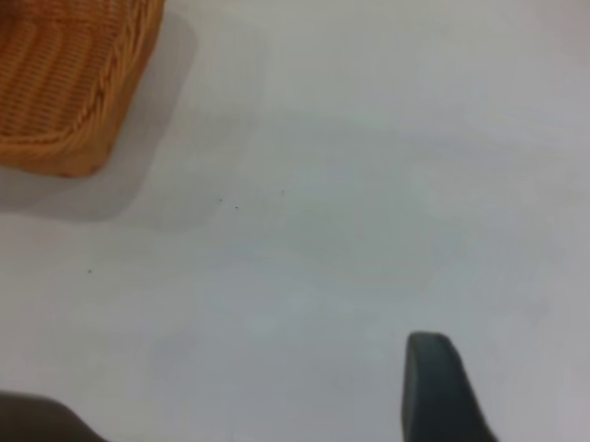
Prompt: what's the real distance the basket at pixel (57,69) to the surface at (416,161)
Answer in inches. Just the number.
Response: 11.4

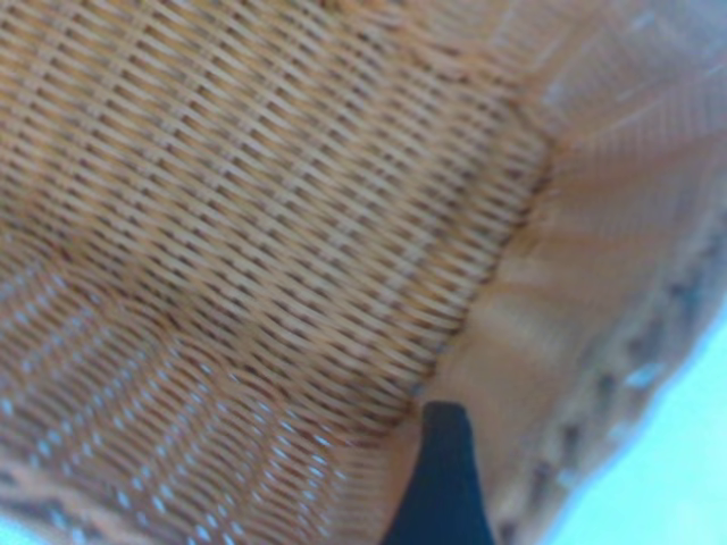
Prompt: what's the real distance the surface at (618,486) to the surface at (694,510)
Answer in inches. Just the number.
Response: 1.1

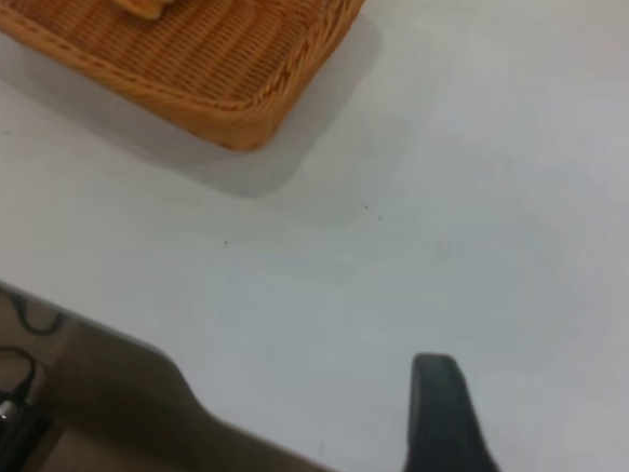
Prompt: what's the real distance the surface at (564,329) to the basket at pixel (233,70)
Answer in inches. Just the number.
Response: 12.0

